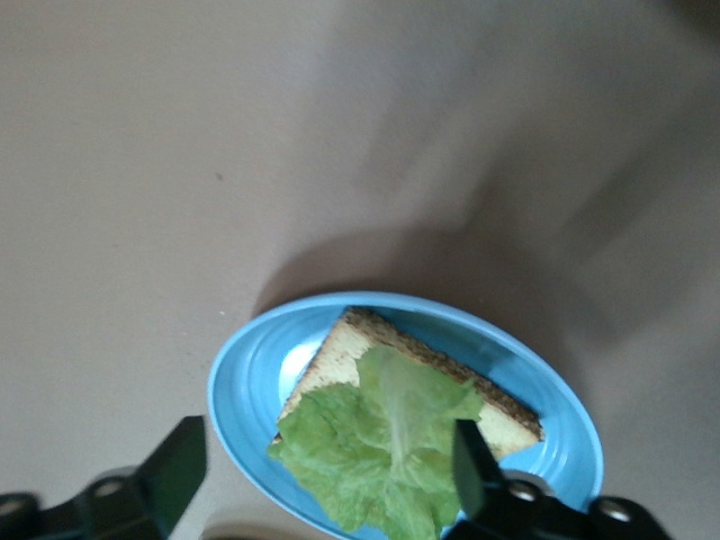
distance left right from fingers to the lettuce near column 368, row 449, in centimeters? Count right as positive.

1.4

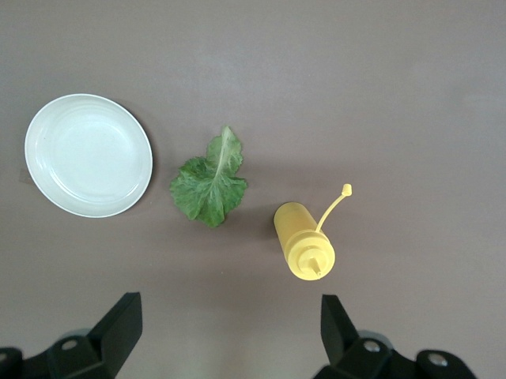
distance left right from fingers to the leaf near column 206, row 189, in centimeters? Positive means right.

-6.7

